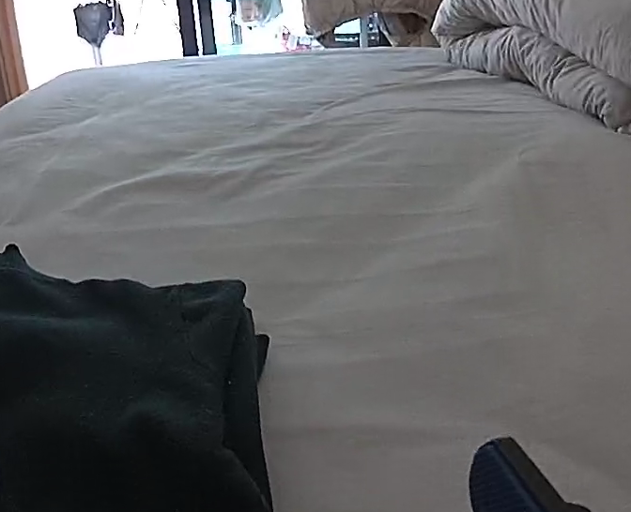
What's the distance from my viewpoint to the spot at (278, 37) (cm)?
Its depth is about 351.5 cm.
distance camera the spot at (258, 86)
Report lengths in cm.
I'd say 122.4 cm.
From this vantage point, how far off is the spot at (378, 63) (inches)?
57.9 in.
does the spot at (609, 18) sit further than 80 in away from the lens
no
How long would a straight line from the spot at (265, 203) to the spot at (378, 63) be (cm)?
96.5 cm
